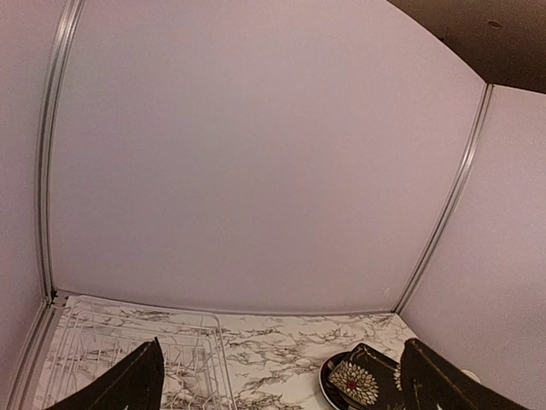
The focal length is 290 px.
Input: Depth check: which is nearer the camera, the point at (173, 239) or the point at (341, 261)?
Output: The point at (173, 239).
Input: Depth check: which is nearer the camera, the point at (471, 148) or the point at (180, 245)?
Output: The point at (180, 245).
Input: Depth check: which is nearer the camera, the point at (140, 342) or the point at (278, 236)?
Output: The point at (140, 342).
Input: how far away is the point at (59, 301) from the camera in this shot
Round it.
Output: About 22 inches.
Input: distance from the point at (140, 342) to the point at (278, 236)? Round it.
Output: About 17 inches.
